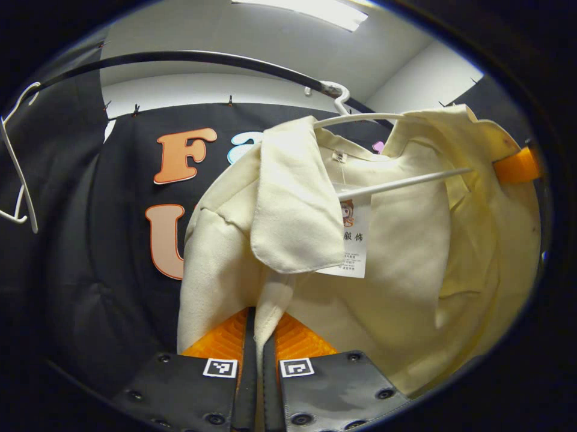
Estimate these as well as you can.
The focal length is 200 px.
- depth of pixel 134,275 (cm): 53.3
- est. distance pixel 130,173 to pixel 134,275 (cm): 51.2
- sensor-to-pixel 320,351 distance (cm): 7.8
- closest between pixel 386,164 and pixel 239,228: pixel 239,228
- farther from camera (pixel 315,179 vs pixel 130,173): pixel 130,173
- pixel 162,203 depth (from camera) (cm): 62.8
